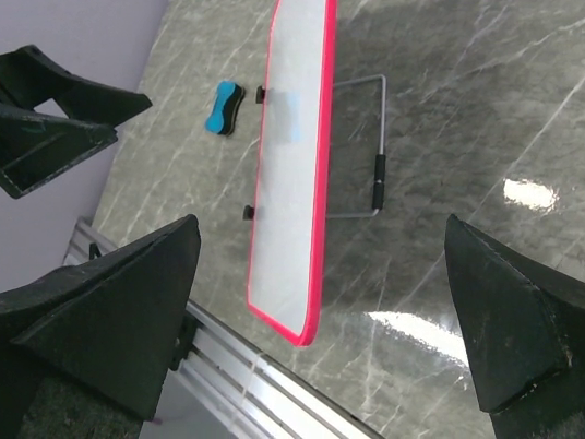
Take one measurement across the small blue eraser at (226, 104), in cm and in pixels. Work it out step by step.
Physical span ≈ 7.1 cm
Opposite edges: (217, 133), (234, 83)
Span in the image = sqrt((234 - 217)^2 + (133 - 83)^2) = 53 px
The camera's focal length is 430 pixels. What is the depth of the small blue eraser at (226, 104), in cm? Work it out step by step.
Depth = focal length * physical span / span in the image = 430 * 7.1 / 53 = 57.6 cm
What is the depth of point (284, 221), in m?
0.303
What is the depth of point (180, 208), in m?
0.613
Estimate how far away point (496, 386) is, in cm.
10.1
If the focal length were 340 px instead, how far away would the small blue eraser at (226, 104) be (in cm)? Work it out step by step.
Depth = focal length * physical span / span in the image = 340 * 7.1 / 53 = 45.5 cm
